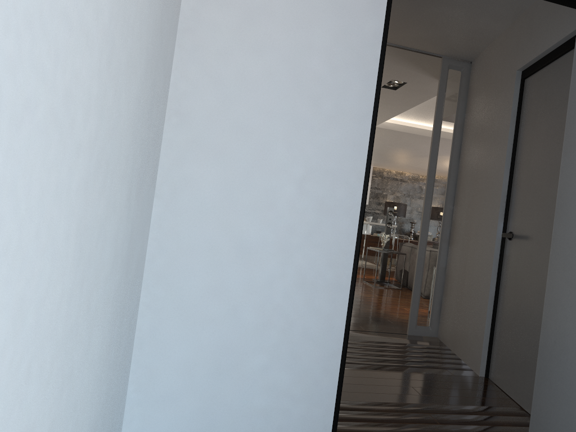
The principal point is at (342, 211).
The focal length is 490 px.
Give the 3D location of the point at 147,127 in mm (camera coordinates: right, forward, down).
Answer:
(-551, 1397, -236)

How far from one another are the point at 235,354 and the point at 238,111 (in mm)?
903

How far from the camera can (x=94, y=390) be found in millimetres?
1149

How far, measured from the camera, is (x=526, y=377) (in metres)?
2.79

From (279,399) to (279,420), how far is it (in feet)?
0.27

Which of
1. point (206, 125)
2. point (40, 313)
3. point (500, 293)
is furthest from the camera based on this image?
point (500, 293)

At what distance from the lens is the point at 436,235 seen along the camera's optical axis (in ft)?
14.6

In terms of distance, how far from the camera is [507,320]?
313 centimetres

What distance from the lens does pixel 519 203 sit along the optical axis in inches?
125

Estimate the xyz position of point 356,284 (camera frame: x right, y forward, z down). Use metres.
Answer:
(0.22, 7.50, 1.12)

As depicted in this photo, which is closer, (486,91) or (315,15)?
(315,15)

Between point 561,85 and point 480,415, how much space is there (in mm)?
1884

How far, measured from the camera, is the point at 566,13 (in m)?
2.78

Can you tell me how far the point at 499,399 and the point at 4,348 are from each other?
2.83 metres

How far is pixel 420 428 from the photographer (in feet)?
7.60

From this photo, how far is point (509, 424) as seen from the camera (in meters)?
2.51

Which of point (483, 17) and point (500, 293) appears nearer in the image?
point (500, 293)

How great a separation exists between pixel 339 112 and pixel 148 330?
1072mm

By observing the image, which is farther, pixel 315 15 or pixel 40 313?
pixel 315 15

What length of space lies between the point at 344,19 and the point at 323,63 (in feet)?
0.64

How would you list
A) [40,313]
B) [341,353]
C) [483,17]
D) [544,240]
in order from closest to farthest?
1. [40,313]
2. [341,353]
3. [544,240]
4. [483,17]

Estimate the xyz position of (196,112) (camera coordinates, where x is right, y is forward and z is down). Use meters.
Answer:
(-0.53, 1.80, -0.36)

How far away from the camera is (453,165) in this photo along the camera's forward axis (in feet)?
14.6
